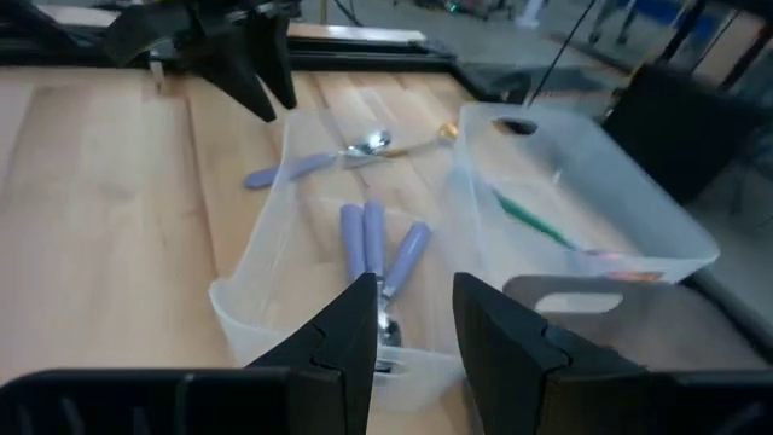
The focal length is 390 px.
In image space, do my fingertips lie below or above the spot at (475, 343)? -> Above
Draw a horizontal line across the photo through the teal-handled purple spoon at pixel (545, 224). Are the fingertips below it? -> Yes
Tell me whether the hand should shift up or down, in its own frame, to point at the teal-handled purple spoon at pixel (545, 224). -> Down
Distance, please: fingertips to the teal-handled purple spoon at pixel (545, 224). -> About 306 mm
